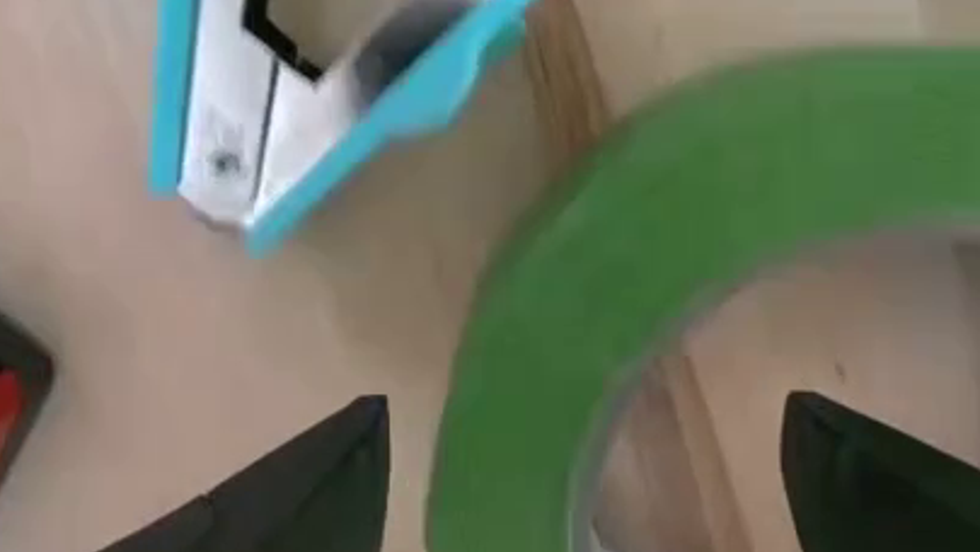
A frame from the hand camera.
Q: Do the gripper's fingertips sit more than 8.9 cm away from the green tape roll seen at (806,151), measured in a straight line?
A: no
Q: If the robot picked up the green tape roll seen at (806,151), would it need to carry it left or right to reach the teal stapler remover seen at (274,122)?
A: left
